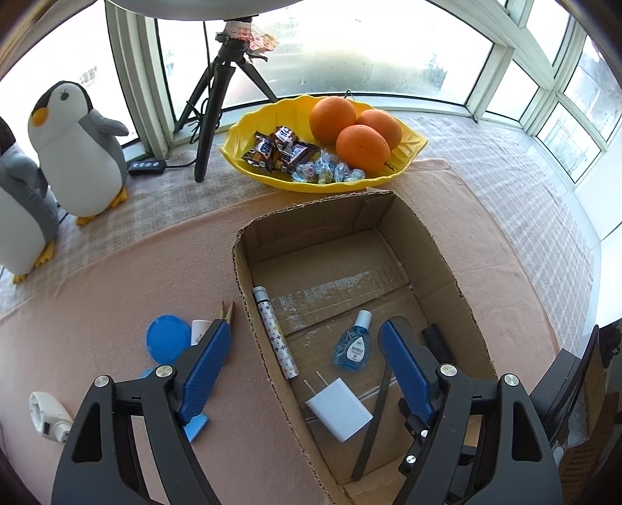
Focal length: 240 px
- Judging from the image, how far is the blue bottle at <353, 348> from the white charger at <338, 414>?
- around 6 cm
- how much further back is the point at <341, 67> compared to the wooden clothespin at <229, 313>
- around 15 cm
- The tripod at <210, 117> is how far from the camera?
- around 24 cm
